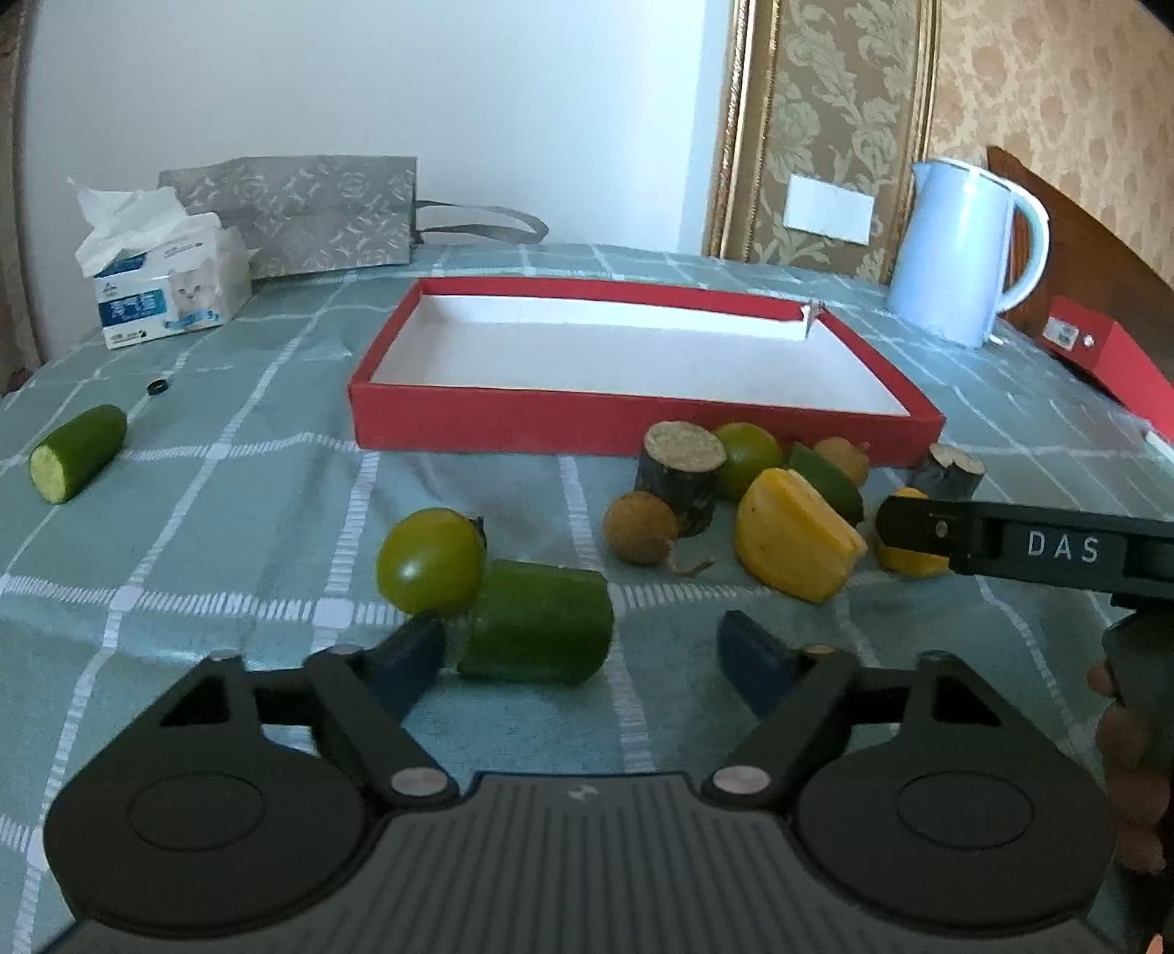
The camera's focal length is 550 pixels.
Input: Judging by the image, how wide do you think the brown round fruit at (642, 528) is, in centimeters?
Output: about 2.6 centimeters
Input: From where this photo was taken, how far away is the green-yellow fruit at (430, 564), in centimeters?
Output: about 14.9 centimeters
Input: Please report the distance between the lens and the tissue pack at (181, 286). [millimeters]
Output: about 339 millimeters
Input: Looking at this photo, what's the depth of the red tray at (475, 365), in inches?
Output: about 12.8 inches
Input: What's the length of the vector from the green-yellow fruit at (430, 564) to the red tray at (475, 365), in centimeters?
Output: about 20.3 centimeters
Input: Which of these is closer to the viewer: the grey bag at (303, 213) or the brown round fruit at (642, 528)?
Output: the brown round fruit
